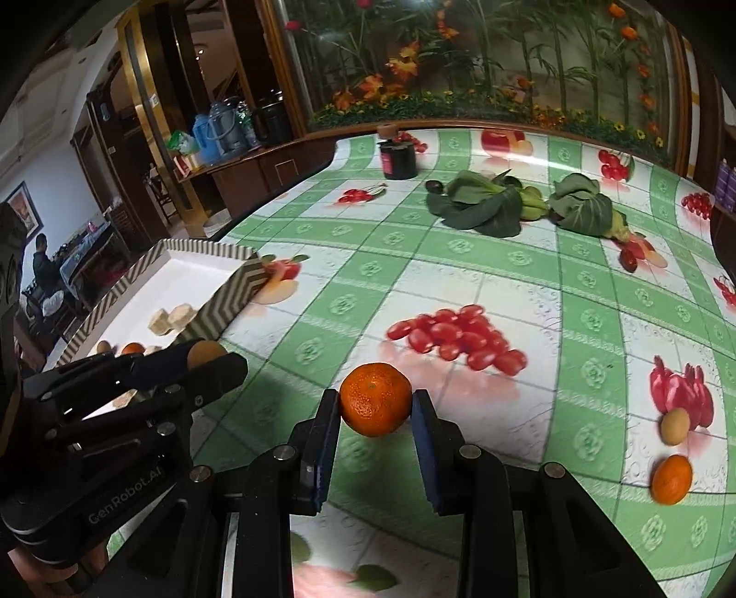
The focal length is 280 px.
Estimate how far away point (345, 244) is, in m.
0.293
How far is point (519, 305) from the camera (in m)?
0.195
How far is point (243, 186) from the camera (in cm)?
131.9
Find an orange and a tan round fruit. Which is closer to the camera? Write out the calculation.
Orange: at (374, 393), depth ≈ 11.5 cm
Tan round fruit: at (203, 352), depth ≈ 13.7 cm
Compare the depths: 11.5 < 13.7
Closer: orange
